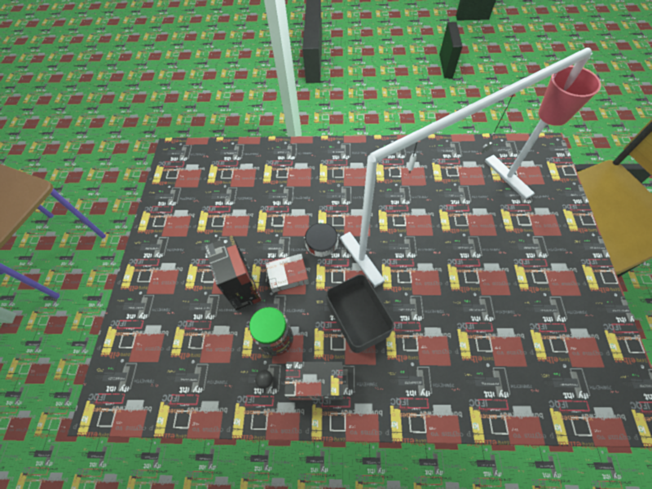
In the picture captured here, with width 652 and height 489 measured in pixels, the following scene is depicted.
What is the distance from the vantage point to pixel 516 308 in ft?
2.84

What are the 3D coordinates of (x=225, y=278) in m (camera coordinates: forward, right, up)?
(0.745, -0.203, -0.068)

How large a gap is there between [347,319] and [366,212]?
0.905 feet

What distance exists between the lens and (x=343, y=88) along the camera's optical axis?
257.4cm

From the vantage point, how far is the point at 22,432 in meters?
1.61

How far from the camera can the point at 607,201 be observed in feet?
4.99

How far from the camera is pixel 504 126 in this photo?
2.35m

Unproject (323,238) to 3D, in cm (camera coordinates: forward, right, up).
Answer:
(93.2, -0.5, 1.5)

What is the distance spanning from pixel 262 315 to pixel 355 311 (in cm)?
23.0

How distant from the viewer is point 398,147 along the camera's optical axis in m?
0.60

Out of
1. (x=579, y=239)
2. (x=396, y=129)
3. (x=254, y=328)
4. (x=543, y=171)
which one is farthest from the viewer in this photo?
(x=396, y=129)

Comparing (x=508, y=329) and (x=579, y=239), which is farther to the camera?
(x=579, y=239)

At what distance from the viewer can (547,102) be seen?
0.75m

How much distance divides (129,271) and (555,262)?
1075 millimetres

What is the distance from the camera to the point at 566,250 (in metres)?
0.93

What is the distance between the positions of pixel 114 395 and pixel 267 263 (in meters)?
0.44

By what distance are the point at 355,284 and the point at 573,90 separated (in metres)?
0.62

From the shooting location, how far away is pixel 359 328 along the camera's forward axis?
85.3cm

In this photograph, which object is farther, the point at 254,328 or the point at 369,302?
the point at 369,302

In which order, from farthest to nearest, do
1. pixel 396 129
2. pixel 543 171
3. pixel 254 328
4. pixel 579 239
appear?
1. pixel 396 129
2. pixel 543 171
3. pixel 579 239
4. pixel 254 328

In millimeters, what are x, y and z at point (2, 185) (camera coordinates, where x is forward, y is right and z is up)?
(1676, -1467, 268)

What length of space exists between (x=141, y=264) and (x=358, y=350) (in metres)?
0.60
